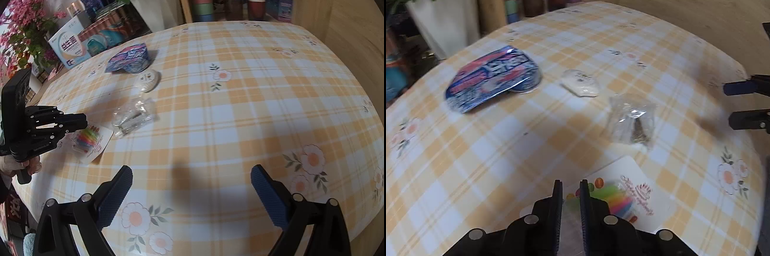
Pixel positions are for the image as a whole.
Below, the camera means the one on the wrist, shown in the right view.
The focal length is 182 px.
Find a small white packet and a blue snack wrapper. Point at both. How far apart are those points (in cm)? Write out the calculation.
Small white packet: at (581, 83), depth ≈ 19.6 cm
Blue snack wrapper: at (494, 78), depth ≈ 19.2 cm
Difference across the image ≈ 10.2 cm
Depth difference = 19.6 − 19.2 = 0.4 cm
Total distance = √(difference across the image² + depth difference²) = √(10.2² + 0.4²) = 10.2 cm
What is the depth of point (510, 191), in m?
0.142
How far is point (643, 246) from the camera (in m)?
0.059
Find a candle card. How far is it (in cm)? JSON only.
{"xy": [625, 199], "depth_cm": 13.9}
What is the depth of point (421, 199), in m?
0.129
